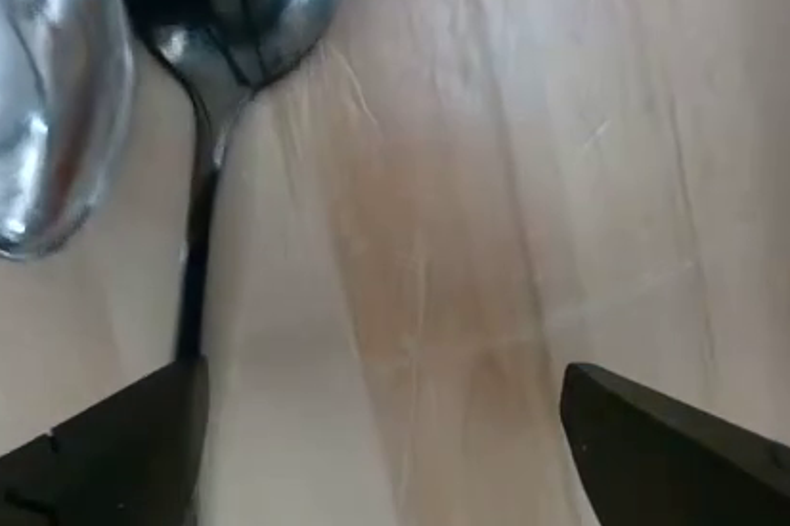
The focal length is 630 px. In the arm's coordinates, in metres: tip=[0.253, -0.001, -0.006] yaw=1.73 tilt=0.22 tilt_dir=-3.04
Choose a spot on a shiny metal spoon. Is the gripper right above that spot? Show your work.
Shiny metal spoon: at (16, 106)
Spot straight below the gripper: (387, 372)
Offset right in the image ≈ -0.056 m
Offset up in the image ≈ 0.046 m
Image right, in the arm's axes = (cos(yaw), sin(yaw)) = (cos(1.73), sin(1.73)) = (-0.159, 0.987)
Image up, in the arm's axes = (-sin(yaw), cos(yaw)) = (-0.987, -0.159)
Move = offset right * image right + offset up * image up = -0.056 * (-0.159, 0.987) + 0.046 * (-0.987, -0.159) = (-0.036, -0.063) m
Target = tip + move = (0.253, -0.001) + (-0.036, -0.063) = (0.217, -0.064) m
Distance to move = sqrt((-0.036)^2 + (-0.063)^2) = 0.073 m
Lined up (within 0.02 m)? 0.073 >= 0.02, so no
